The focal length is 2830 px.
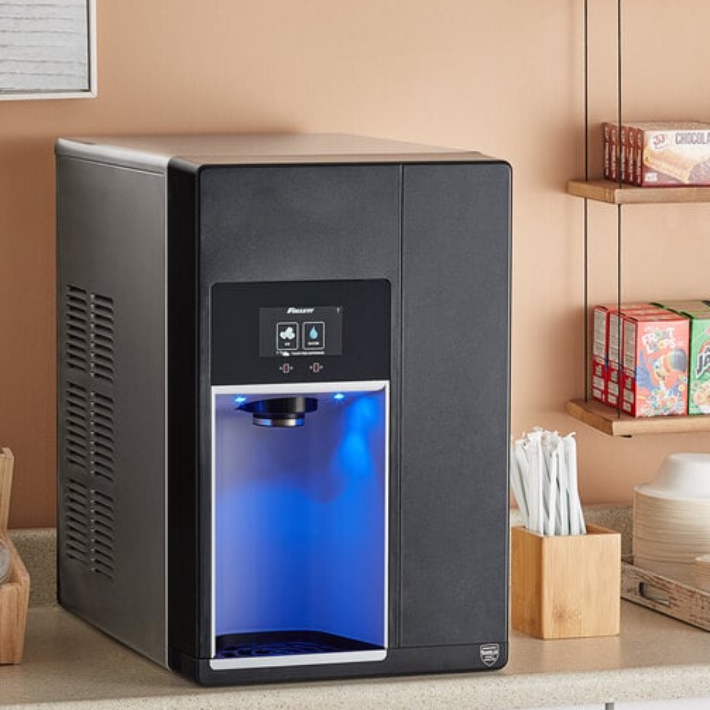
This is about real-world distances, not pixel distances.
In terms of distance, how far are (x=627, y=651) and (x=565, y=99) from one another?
2.88 feet

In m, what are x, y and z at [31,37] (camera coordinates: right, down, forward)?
(-0.39, -0.38, 3.42)

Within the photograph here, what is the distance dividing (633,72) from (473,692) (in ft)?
3.65

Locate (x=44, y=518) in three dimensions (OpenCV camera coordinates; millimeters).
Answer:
(-397, 209, 3617)

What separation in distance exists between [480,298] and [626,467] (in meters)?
0.99

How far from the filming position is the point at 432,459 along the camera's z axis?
296 cm

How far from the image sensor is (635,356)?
360 centimetres

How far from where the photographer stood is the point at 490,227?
2938 mm

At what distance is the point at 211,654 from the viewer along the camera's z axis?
2904 millimetres

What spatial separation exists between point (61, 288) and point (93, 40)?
0.32 metres

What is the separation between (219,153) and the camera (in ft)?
9.81

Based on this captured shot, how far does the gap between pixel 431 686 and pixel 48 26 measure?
995 mm

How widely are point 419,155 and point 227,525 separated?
1.45ft

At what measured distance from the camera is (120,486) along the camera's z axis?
3.12 meters

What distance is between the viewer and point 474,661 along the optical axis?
301 centimetres

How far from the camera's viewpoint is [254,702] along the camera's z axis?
2.87 meters

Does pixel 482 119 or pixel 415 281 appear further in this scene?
pixel 482 119

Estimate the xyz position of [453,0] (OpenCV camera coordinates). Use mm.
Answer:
(127, -456, 3649)

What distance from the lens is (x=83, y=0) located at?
3440mm

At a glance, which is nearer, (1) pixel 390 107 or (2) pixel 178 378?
(2) pixel 178 378

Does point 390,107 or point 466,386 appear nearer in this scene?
point 466,386
